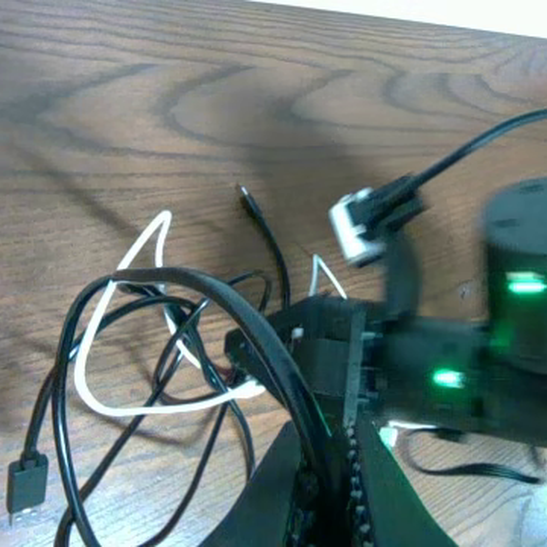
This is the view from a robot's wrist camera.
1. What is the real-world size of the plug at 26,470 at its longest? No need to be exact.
about 3 centimetres
